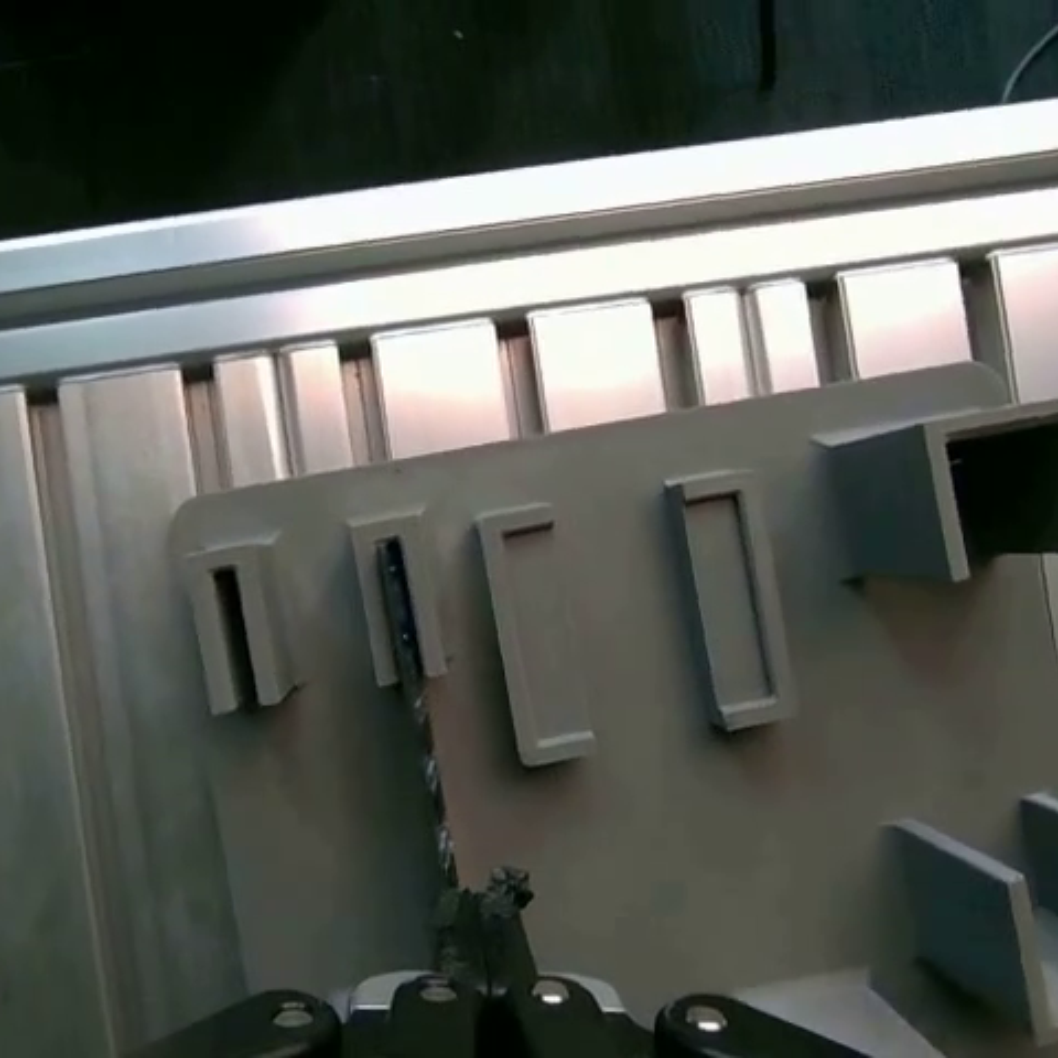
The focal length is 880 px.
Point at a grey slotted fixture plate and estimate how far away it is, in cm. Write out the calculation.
Pixel: (635, 594)
Edge pixels: (214, 788), (1053, 645)
Apparent span = √((1053 - 214)² + (788 - 645)²) = 851 px
Actual span ≈ 20.8 cm
Distance = focal length × actual span / apparent span = 880 × 20.8 / 851 = 21.5 cm
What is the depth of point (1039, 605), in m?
0.213
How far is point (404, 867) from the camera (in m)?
0.210
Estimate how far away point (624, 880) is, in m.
0.210
